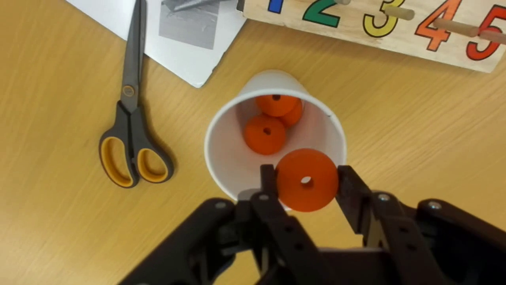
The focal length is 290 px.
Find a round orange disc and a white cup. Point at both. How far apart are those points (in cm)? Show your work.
Round orange disc: at (274, 105), depth ~ 24.1 cm
White cup: at (234, 162), depth ~ 21.6 cm
Difference in the image plane ~ 5.6 cm
Depth difference = 24.1 - 21.6 = 2.5 cm
Straight-line distance = sqrt(difference in the image plane**2 + depth difference**2) = sqrt(5.6**2 + 2.5**2) = 6.1 cm
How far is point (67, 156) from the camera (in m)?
0.324
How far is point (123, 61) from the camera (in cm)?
26.9
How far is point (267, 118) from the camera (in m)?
0.256
